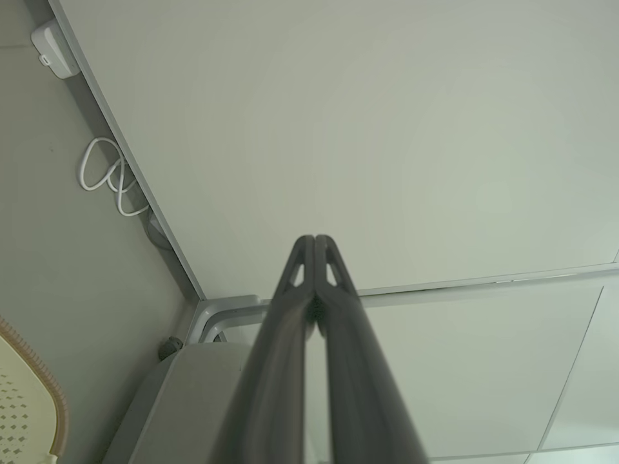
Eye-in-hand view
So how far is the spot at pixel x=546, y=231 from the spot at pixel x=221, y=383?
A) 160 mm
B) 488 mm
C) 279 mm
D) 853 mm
D
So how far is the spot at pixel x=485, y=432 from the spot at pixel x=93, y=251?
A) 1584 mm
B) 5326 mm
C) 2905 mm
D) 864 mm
A
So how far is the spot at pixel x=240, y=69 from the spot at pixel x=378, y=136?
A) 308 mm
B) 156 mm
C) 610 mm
A
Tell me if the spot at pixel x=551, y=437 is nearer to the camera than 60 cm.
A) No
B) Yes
A
